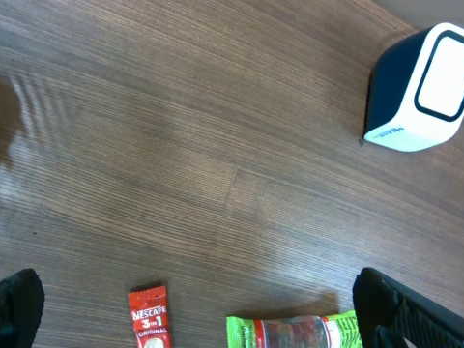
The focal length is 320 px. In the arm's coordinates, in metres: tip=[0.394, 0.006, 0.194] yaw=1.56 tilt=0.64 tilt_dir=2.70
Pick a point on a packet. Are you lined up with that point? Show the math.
Packet: at (148, 301)
Spot straight below the gripper: (132, 235)
Offset right in the picture: about 0.016 m
Offset up in the picture: about -0.059 m
Picture right, in the arm's axes = (cos(yaw), sin(yaw)) = (cos(1.56), sin(1.56)) = (0.011, 1.000)
Picture up, in the arm's axes = (-sin(yaw), cos(yaw)) = (-1.000, 0.011)
Move = offset right * picture right + offset up * picture up = 0.016 * (0.011, 1.000) + (-0.059) * (-1.000, 0.011) = (0.059, 0.015) m
New position = tip + move = (0.394, 0.006) + (0.059, 0.015) = (0.453, 0.021) m
Distance to move = sqrt(0.059^2 + 0.015^2) = 0.061 m
Lined up (within 0.02 m)? 0.061 >= 0.02, so no
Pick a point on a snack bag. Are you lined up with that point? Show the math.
Snack bag: at (309, 332)
Spot straight below the gripper: (132, 235)
Offset right in the picture: about 0.182 m
Offset up in the picture: about -0.099 m
Picture right, in the arm's axes = (cos(yaw), sin(yaw)) = (cos(1.56), sin(1.56)) = (0.011, 1.000)
Picture up, in the arm's axes = (-sin(yaw), cos(yaw)) = (-1.000, 0.011)
Move = offset right * picture right + offset up * picture up = 0.182 * (0.011, 1.000) + (-0.099) * (-1.000, 0.011) = (0.101, 0.181) m
New position = tip + move = (0.394, 0.006) + (0.101, 0.181) = (0.495, 0.187) m
Distance to move = sqrt(0.101^2 + 0.181^2) = 0.207 m
Lined up (within 0.02 m)? 0.207 >= 0.02, so no
